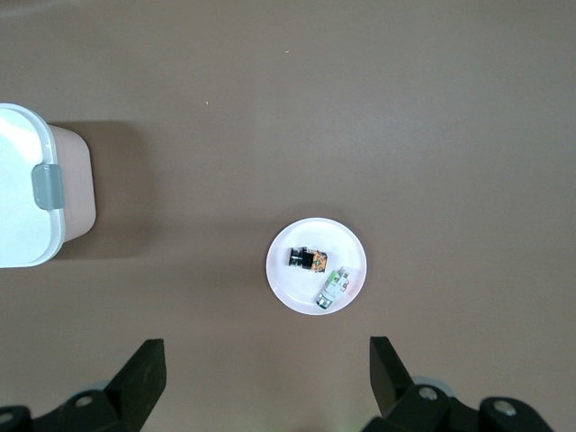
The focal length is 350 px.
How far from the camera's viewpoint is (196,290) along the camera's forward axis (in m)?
0.672

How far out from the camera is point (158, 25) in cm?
60.5

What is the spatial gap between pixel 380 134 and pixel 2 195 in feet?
1.968

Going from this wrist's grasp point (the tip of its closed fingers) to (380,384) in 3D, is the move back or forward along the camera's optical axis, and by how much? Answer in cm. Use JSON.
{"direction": "back", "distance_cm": 3.2}

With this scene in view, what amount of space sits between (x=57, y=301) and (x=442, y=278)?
2.466ft

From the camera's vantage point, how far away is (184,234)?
2.157 ft

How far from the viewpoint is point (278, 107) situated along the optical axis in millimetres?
617

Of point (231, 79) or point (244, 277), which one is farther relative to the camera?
point (244, 277)

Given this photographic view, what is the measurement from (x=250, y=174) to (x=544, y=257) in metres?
0.563

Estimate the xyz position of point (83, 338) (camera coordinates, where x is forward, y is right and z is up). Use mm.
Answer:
(696, -418, -245)

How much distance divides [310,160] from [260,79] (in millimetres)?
167

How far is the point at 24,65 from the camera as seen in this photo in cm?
62.4

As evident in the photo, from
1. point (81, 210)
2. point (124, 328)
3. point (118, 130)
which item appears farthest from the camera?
point (124, 328)

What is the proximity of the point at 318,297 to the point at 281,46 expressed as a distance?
0.457m

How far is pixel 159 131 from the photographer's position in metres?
0.632

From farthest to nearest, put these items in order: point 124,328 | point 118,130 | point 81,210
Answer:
1. point 124,328
2. point 118,130
3. point 81,210

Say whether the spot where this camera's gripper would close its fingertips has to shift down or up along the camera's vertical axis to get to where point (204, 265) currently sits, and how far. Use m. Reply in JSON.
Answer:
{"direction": "down", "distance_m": 0.033}

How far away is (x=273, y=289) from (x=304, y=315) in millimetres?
84

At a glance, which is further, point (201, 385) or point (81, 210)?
point (201, 385)

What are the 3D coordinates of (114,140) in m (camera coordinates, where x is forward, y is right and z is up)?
(0.637, -0.323, 0.141)

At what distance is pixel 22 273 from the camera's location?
0.681 metres

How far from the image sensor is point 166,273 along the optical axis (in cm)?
66.9

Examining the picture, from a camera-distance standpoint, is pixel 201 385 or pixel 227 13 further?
pixel 201 385

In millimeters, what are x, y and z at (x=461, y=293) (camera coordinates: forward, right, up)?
(652, 322, -144)

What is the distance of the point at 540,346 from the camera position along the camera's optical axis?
2.165 ft

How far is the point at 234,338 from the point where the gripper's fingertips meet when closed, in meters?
0.558

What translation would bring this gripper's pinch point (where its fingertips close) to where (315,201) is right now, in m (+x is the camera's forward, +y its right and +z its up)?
(0.475, 0.057, 0.089)
